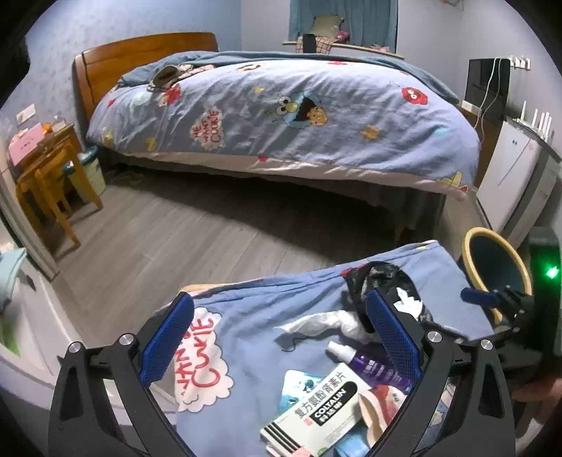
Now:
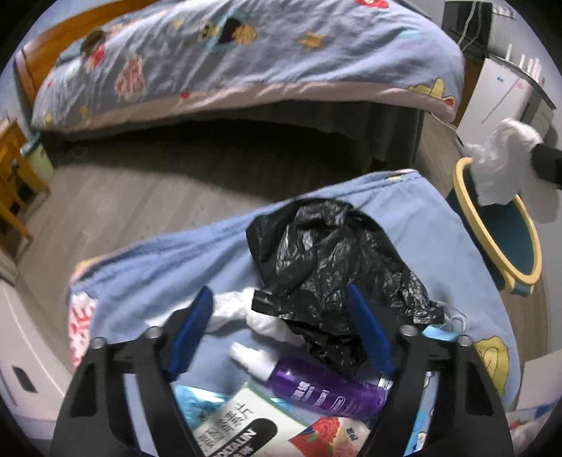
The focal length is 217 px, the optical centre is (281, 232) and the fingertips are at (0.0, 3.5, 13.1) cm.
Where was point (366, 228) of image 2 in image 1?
[404, 281]
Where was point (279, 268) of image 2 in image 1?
[362, 298]
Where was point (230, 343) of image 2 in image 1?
[327, 342]
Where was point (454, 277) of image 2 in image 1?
[455, 312]
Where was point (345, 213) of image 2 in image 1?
[395, 271]
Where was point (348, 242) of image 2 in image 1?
[395, 287]
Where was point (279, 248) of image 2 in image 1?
[362, 287]
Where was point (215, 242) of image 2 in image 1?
[316, 283]
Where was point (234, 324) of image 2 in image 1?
[330, 331]
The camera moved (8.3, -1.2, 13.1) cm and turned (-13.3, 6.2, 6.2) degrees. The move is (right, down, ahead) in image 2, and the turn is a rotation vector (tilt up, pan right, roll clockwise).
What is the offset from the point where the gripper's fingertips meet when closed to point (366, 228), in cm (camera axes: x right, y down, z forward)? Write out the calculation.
Match in image 1: (404, 281)
Lens distortion: too large to triangulate
Depth: about 16.5 cm
Right of the camera: about 6.9 cm
Down from the camera: about -0.3 cm
Offset = (right, down, depth) - fingertips = (6.9, -0.3, 16.5) - (0.0, 3.5, 13.1) = (6.9, -3.8, 3.4) cm
Would closing now pinch that exact spot? no
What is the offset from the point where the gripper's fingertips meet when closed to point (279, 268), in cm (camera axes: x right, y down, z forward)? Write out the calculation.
Match in image 1: (362, 298)
Lens distortion: too large to triangulate
Depth: about 14.0 cm
Right of the camera = (x - centre x) * depth / focal length = (279 - 281) * 14.0 / 217 = -0.1 cm
Down from the camera = (y - centre y) * depth / focal length = (268 - 232) * 14.0 / 217 = 2.3 cm
Offset = (right, down, depth) - fingertips = (-0.1, 2.3, 14.0) - (0.0, 3.5, 13.1) = (-0.1, -1.2, 0.9) cm
Would closing now pinch that exact spot? maybe
